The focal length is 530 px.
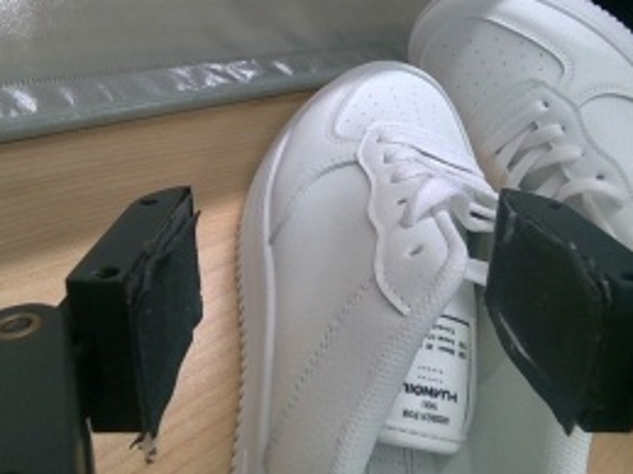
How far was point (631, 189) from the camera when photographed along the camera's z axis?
254 mm

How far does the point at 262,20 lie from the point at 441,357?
0.243 meters

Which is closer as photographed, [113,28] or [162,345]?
[162,345]

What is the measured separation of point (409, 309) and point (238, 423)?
9.4cm

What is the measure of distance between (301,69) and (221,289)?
0.521 feet

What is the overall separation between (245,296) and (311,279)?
0.045m

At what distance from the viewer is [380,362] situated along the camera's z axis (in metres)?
0.130

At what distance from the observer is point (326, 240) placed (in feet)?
0.608

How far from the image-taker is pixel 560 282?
85 millimetres

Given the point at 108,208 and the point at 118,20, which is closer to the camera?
the point at 108,208

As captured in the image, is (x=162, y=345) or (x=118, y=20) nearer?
(x=162, y=345)

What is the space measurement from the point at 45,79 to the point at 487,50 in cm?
22.5

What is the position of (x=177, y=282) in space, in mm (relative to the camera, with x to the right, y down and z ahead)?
(-24, 8, 92)

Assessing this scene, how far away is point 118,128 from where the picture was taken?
0.243 m

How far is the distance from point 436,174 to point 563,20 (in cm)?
16.0

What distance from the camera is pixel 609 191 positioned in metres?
0.255

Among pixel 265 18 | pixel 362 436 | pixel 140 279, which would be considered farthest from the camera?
pixel 265 18

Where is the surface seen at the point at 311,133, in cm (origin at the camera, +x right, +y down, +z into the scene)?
(-0.2, -4.5, 22.9)

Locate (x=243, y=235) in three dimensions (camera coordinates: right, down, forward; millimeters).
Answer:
(-32, -1, 232)

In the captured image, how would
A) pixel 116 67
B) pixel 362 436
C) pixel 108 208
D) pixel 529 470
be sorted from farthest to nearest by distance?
1. pixel 116 67
2. pixel 108 208
3. pixel 529 470
4. pixel 362 436

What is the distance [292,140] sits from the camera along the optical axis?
0.236m

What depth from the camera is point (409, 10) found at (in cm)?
41.9

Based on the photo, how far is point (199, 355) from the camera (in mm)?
204
